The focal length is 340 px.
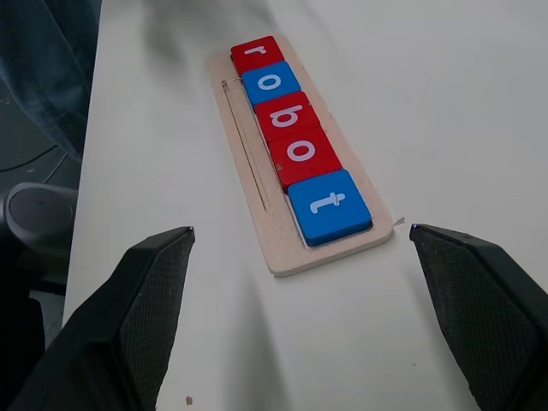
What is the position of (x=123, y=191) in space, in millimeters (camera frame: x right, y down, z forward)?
(-83, -8, 191)

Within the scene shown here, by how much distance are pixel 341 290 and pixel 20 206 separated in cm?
32.9

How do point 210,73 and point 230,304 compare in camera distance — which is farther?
point 210,73

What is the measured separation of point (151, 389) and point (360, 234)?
4.07 inches

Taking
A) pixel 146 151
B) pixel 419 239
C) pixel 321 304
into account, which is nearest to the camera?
pixel 419 239

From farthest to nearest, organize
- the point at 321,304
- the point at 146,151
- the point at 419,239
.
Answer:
1. the point at 146,151
2. the point at 321,304
3. the point at 419,239

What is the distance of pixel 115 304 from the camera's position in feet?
0.202

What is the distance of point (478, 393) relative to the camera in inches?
2.83

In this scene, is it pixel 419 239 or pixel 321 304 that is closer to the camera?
pixel 419 239

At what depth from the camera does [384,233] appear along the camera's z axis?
0.147 metres

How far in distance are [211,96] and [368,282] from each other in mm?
151

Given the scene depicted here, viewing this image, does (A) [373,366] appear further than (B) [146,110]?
No

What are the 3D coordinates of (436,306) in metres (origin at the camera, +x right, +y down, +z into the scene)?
(0.045, 0.027, 0.091)

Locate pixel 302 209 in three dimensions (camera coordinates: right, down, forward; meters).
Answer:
(0.015, 0.002, 0.151)

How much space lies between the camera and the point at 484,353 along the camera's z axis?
69 millimetres

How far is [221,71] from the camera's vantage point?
222 millimetres

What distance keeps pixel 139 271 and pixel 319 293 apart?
93mm

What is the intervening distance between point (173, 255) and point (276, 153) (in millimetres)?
97

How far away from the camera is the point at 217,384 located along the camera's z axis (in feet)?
0.439

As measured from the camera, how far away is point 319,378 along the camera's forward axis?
0.427 ft

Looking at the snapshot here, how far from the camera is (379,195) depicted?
0.164 metres

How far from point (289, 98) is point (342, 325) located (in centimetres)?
12.2

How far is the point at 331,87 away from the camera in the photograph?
20.8cm
